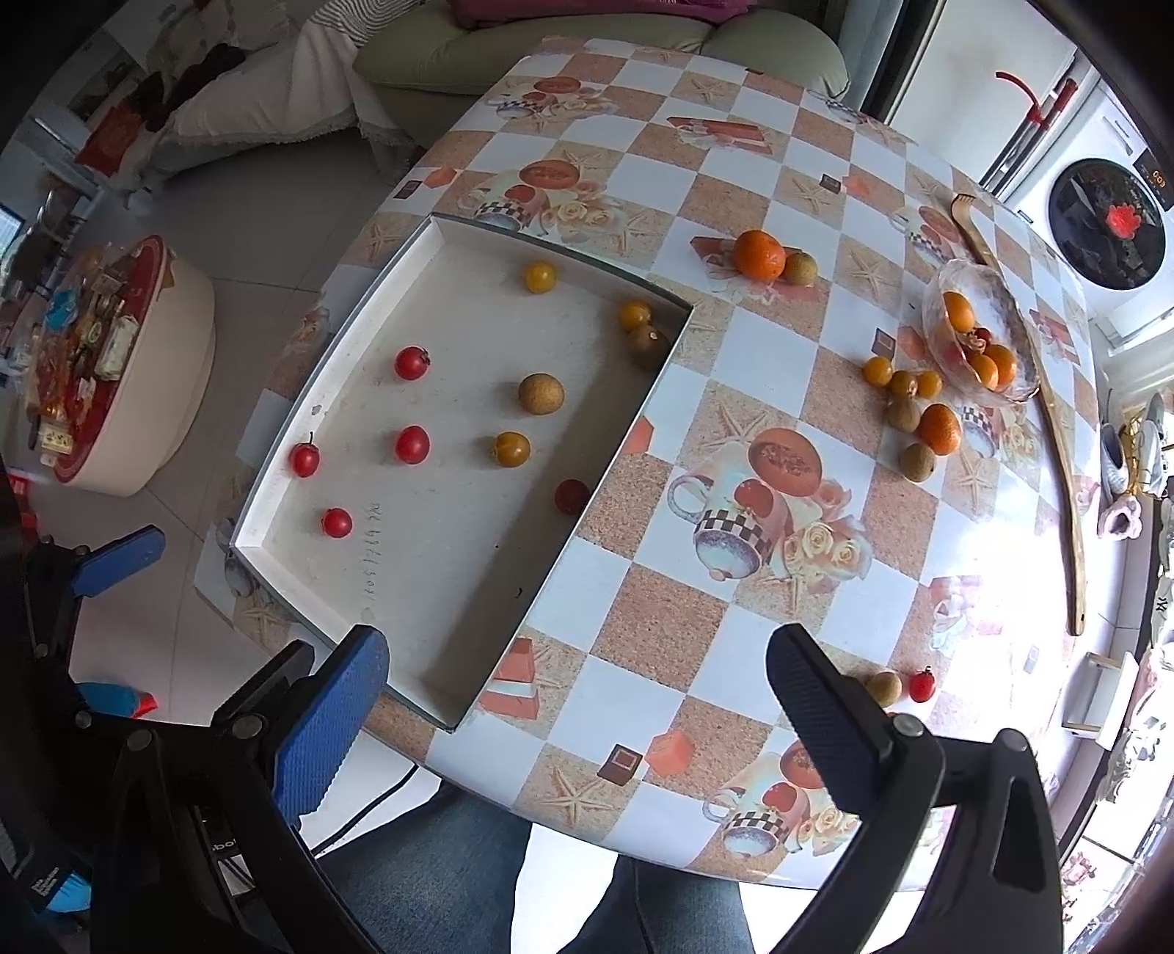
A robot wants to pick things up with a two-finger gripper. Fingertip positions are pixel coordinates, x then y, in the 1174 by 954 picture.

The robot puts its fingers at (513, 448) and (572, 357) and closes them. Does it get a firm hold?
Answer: No

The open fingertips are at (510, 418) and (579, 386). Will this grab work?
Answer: Yes

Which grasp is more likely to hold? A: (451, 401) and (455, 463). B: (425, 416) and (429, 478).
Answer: B

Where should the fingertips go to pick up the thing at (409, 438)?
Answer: [[401, 478], [436, 418]]

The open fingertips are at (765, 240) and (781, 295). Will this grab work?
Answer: Yes

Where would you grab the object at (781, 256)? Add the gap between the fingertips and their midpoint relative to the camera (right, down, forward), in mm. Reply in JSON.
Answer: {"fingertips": [[724, 241], [814, 300]], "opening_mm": 79, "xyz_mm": [142, -169, 276]}

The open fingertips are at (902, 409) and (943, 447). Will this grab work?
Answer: No

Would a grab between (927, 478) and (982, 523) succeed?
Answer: No

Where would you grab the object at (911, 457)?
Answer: [[886, 448], [933, 481]]

